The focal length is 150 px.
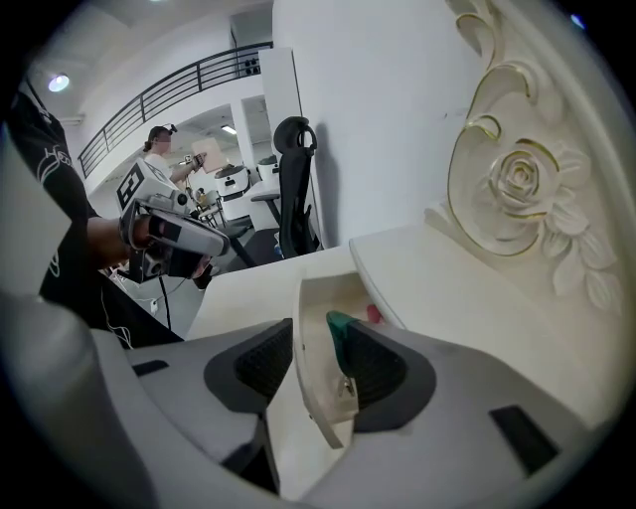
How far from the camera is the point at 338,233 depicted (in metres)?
0.817

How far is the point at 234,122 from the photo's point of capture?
7.077 feet

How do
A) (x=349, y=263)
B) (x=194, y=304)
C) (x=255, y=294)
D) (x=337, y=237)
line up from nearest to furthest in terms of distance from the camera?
(x=255, y=294), (x=349, y=263), (x=337, y=237), (x=194, y=304)

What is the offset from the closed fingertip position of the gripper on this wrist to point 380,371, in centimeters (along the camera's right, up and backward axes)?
(4.2, -1.6, 3.7)

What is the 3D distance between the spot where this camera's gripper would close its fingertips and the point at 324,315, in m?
0.095

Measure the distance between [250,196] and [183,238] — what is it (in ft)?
3.898

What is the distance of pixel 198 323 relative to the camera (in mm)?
206

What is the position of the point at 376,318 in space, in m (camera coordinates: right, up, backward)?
(0.071, -0.086, -0.173)

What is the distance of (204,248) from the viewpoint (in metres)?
0.144

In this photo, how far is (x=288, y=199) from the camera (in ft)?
2.117

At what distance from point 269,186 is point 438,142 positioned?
1.476 m

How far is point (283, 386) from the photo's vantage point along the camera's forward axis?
133 millimetres

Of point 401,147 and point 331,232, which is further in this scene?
point 331,232

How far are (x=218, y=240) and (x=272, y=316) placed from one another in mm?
136

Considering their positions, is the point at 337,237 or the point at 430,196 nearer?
the point at 430,196

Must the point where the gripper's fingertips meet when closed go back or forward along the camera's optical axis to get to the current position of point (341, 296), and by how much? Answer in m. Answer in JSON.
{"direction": "forward", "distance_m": 0.089}

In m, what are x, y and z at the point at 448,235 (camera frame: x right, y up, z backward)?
(0.165, 0.020, -0.157)

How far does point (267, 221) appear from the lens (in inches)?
49.20

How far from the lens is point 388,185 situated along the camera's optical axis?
311 mm

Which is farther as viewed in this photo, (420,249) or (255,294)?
(255,294)

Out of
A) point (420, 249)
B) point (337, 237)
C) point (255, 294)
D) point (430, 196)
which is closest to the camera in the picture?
point (420, 249)

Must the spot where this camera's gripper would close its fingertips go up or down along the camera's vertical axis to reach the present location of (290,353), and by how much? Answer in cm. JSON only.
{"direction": "down", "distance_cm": 2.4}

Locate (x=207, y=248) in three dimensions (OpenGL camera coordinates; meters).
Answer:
(-0.127, 0.003, -0.146)

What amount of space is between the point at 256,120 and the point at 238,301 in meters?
3.763

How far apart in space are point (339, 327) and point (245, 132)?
3.549 meters

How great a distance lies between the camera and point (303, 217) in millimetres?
899

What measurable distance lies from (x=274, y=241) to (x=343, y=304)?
0.927 metres
